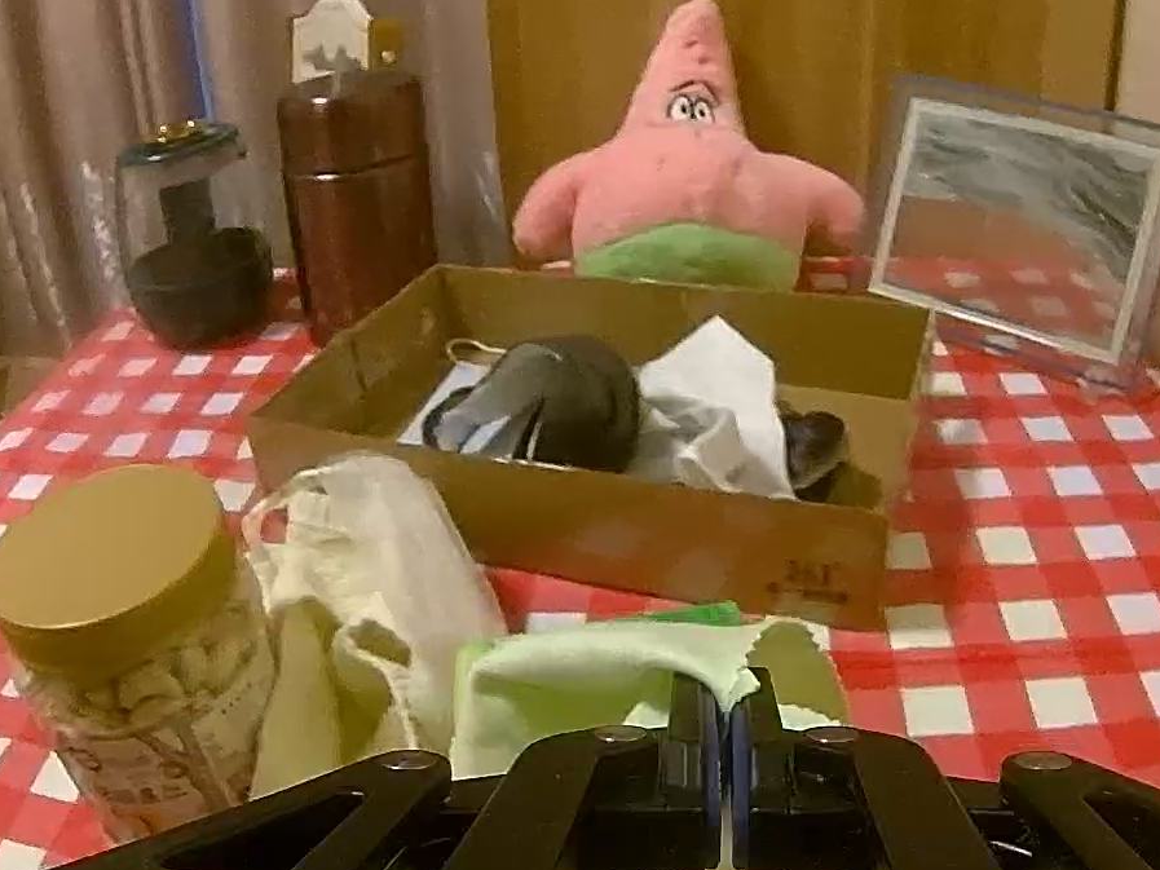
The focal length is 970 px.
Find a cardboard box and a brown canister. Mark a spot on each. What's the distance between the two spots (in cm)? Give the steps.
Cardboard box: pixel (851, 354), depth ≈ 58.2 cm
Brown canister: pixel (356, 173), depth ≈ 61.0 cm
Gap across the image ≈ 35.4 cm
Depth gap = 61.0 - 58.2 = 2.8 cm
Total distance = sqrt(gap across the image^2 + depth gap^2) = sqrt(35.4^2 + 2.8^2) = 35.5 cm
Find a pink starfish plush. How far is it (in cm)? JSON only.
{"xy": [679, 197], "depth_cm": 60.9}
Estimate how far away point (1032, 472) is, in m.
0.523
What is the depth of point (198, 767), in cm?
27.7
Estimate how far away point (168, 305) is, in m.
0.652
